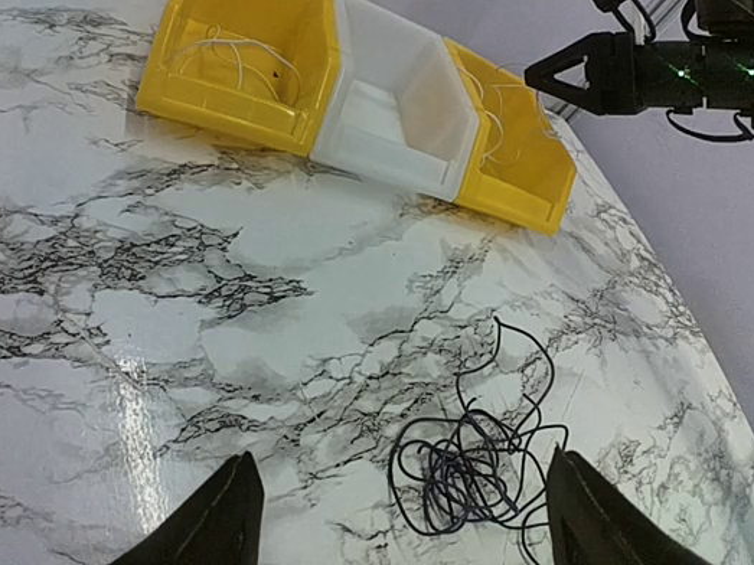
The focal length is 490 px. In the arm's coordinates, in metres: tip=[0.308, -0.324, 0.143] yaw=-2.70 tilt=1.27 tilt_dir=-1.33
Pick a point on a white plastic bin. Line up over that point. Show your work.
White plastic bin: pixel (398, 126)
Spot straight below the gripper: (239, 536)
Error right in the picture ≈ 0.079 m
Error up in the picture ≈ 0.361 m
Picture right, in the arm's axes = (cos(yaw), sin(yaw)) = (cos(-2.70), sin(-2.70)) = (-0.904, -0.427)
Picture up, in the arm's axes = (-sin(yaw), cos(yaw)) = (0.427, -0.904)
Move = error right * picture right + error up * picture up = 0.079 * (-0.904, -0.427) + 0.361 * (0.427, -0.904) = (0.083, -0.360) m
Target = tip + move = (0.308, -0.324) + (0.083, -0.360) = (0.391, -0.684) m
Distance to move = sqrt(0.083^2 + (-0.360)^2) = 0.369 m
Lined up before the move (within 0.02 m)? 0.369 >= 0.02, so no
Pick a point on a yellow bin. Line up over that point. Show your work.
Yellow bin: pixel (235, 9)
Spot straight below the gripper: (239, 536)
Error right in the picture ≈ -0.105 m
Error up in the picture ≈ 0.384 m
Picture right, in the arm's axes = (cos(yaw), sin(yaw)) = (cos(-2.70), sin(-2.70)) = (-0.904, -0.427)
Picture up, in the arm's axes = (-sin(yaw), cos(yaw)) = (0.427, -0.904)
Move = error right * picture right + error up * picture up = -0.105 * (-0.904, -0.427) + 0.384 * (0.427, -0.904) = (0.259, -0.302) m
Target = tip + move = (0.308, -0.324) + (0.259, -0.302) = (0.567, -0.626) m
Distance to move = sqrt(0.259^2 + (-0.302)^2) = 0.398 m
Lined up before the move (within 0.02 m)? 0.398 >= 0.02, so no
